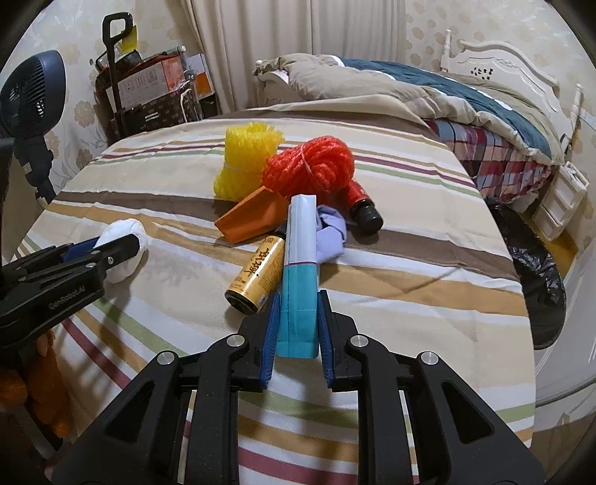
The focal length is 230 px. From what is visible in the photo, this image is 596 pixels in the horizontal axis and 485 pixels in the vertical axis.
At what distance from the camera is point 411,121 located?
1.083 feet

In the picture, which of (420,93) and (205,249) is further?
(420,93)

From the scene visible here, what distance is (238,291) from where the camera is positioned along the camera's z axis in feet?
0.41

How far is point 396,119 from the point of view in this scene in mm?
333

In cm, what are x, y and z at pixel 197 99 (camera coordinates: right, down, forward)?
(-71.2, -99.4, 128.7)

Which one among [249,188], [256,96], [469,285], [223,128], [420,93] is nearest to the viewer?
[469,285]

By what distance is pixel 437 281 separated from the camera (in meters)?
0.14

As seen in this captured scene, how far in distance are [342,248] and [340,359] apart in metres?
0.10

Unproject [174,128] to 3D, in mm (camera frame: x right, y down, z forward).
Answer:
(-256, -231, 380)

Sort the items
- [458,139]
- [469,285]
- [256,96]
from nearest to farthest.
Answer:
1. [469,285]
2. [458,139]
3. [256,96]

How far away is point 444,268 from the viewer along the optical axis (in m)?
0.15

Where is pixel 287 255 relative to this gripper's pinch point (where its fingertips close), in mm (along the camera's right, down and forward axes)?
(-8, -29, -3)

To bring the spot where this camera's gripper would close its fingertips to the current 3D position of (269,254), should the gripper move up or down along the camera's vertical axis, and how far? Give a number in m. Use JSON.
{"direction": "up", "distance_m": 0.028}

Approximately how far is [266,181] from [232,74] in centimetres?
189.1

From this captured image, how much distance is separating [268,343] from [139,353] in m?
0.11

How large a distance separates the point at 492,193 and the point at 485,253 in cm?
86.3

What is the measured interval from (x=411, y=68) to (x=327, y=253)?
195.9cm

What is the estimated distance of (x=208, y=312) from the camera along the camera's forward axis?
0.459 ft

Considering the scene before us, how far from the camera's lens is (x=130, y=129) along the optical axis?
61.2 centimetres

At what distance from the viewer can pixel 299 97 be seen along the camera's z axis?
615 mm

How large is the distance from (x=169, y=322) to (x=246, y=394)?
0.07m

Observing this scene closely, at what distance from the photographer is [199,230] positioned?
19.0 cm

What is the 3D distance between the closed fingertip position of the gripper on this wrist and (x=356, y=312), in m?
0.04

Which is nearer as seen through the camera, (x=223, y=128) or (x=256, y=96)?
(x=223, y=128)

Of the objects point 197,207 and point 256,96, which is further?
point 256,96

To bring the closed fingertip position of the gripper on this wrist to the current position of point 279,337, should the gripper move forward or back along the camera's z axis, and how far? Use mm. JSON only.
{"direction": "back", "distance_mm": 27}

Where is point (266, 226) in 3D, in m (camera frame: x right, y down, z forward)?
(-0.025, -0.011, 0.178)
